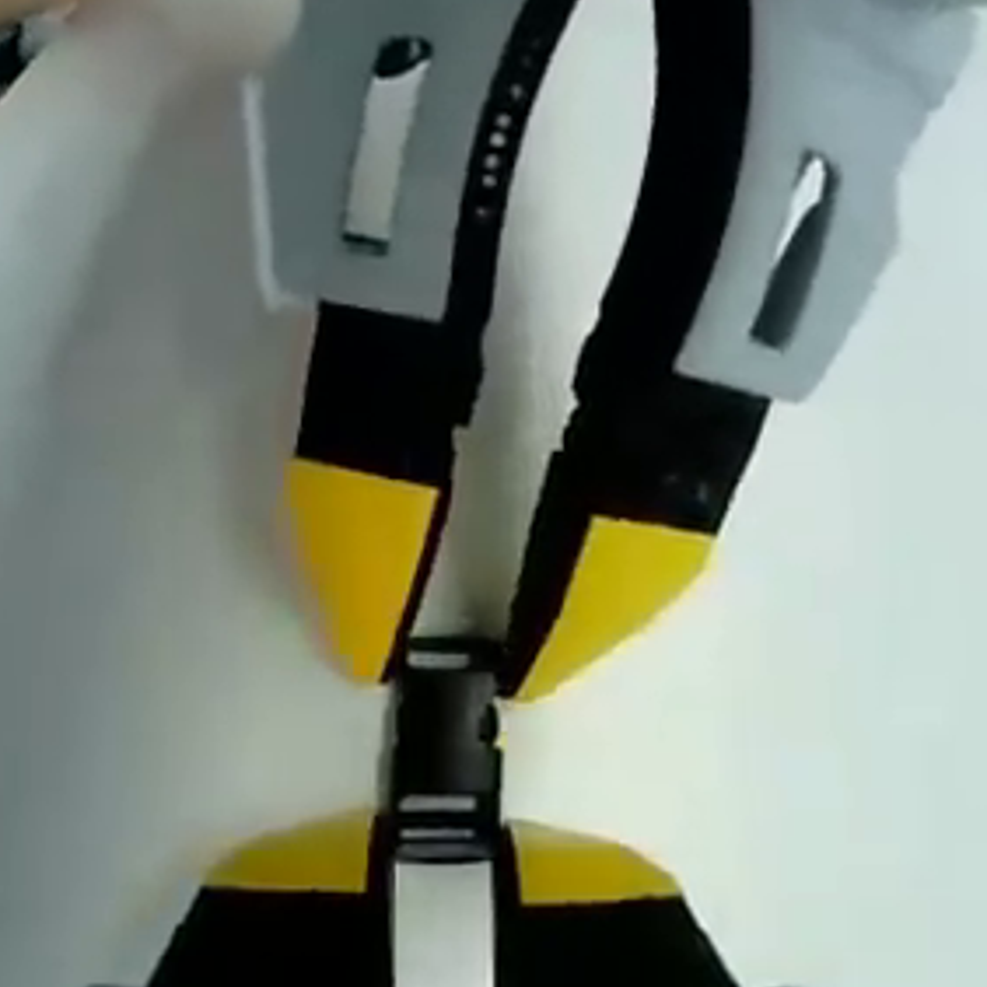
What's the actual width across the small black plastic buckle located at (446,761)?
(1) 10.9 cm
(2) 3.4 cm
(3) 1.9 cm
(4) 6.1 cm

(3)

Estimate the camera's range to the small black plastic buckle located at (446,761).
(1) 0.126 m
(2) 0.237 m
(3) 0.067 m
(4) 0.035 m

(1)

